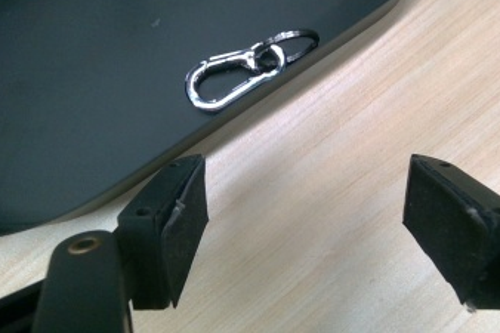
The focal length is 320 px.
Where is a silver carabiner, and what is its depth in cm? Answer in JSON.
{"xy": [241, 58], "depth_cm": 15.2}
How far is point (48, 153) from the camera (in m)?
0.142
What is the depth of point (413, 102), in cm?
16.1
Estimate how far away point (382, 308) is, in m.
0.152
